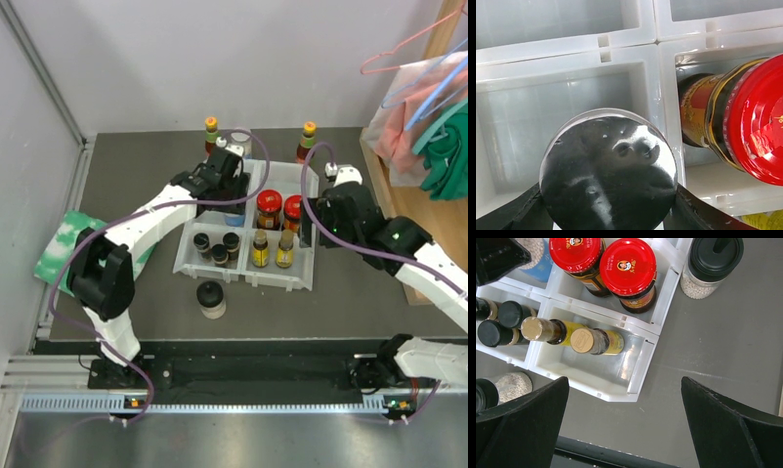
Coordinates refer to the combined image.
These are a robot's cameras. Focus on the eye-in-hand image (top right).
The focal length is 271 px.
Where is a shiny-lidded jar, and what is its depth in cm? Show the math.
Position in the image: (607, 176)
Endpoints: (544, 201), (672, 153)
Span in the image = √((672 - 544)² + (201 - 153)²) = 137 px
Physical span ≈ 5.5 cm
Distance = focal length · physical span / span in the image = 271 · 5.5 / 137 = 10.9 cm
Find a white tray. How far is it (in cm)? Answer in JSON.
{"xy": [541, 48], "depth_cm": 17.3}
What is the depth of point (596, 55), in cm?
17.5
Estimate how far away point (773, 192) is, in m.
0.200
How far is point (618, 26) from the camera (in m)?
0.245
